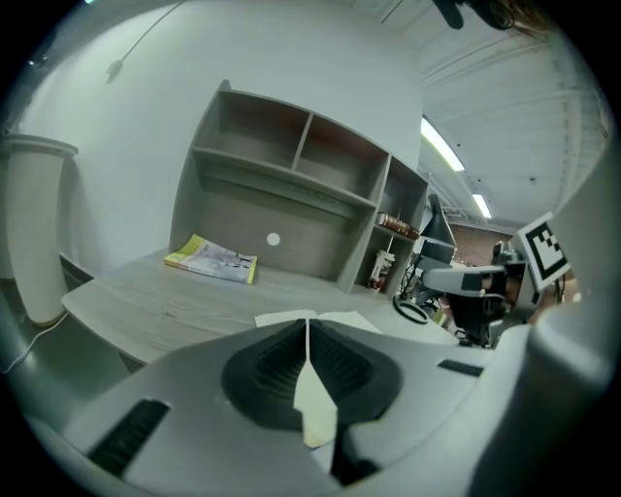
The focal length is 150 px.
what depth is the spot at pixel column 429, row 339 at
=> Roughly 0.314 m from the viewpoint.
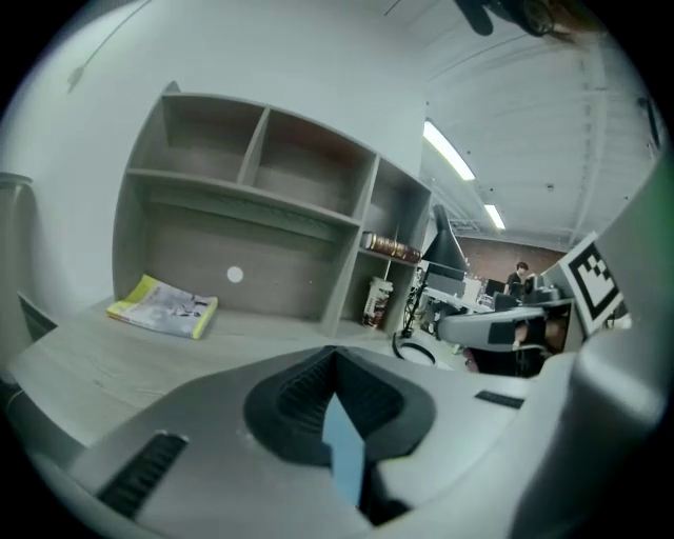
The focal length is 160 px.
what depth is the spot at pixel column 435, row 303 at
=> Roughly 2.605 m from the viewpoint.
